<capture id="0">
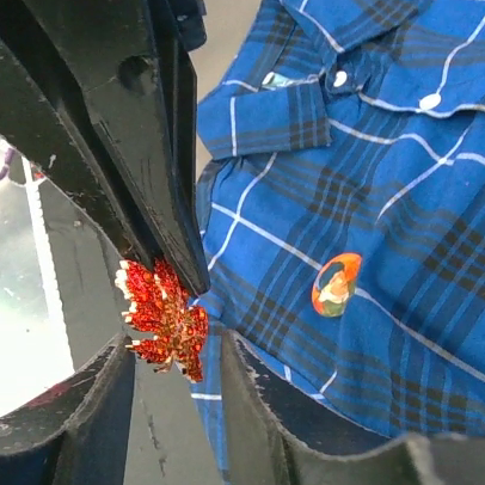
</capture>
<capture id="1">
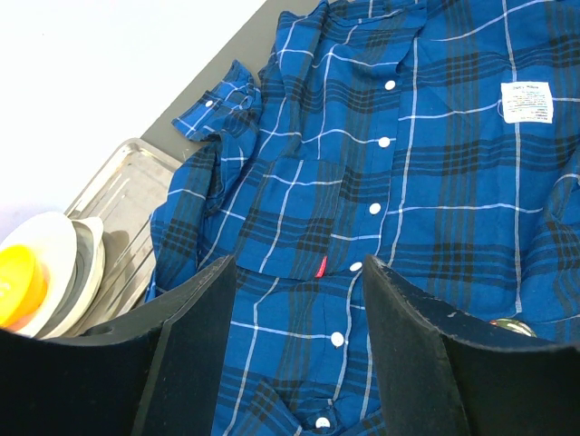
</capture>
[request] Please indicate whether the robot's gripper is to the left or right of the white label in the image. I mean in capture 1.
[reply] Left.
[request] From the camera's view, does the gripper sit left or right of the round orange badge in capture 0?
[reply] Left.
